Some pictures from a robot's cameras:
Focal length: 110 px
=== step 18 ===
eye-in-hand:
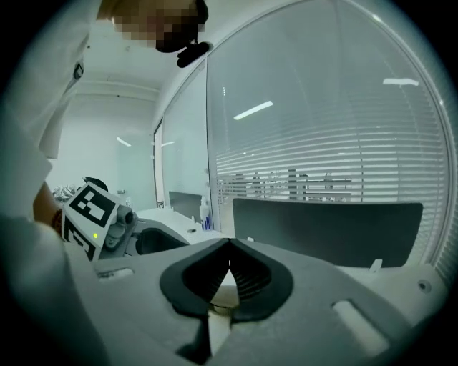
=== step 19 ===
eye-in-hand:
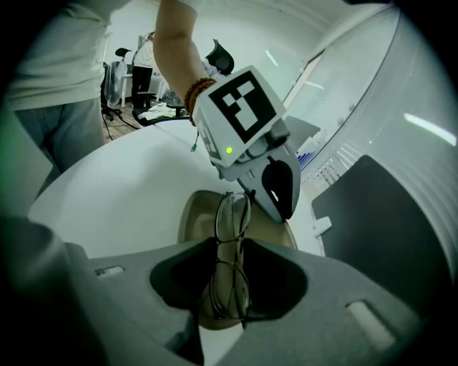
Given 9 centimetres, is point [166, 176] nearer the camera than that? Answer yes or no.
no
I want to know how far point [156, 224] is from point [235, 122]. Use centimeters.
Around 17 centimetres.
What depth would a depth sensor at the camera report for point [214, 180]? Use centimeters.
Maybe 24 centimetres.
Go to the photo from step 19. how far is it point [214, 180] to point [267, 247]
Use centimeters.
Roughly 19 centimetres.
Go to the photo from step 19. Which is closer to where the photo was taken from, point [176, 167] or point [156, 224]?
Pretty sure it's point [156, 224].
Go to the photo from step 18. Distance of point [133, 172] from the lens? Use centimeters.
About 162 centimetres from the camera.
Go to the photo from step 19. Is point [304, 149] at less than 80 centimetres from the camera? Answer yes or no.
yes
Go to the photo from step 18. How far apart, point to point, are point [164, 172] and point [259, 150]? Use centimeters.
Roughly 140 centimetres.
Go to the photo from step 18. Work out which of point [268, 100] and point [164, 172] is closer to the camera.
Point [268, 100] is closer to the camera.
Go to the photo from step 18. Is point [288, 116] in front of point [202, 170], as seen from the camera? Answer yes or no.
yes
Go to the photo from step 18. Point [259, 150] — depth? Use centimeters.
Roughly 46 centimetres.
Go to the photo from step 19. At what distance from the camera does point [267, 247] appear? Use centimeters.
It's about 7 centimetres away.
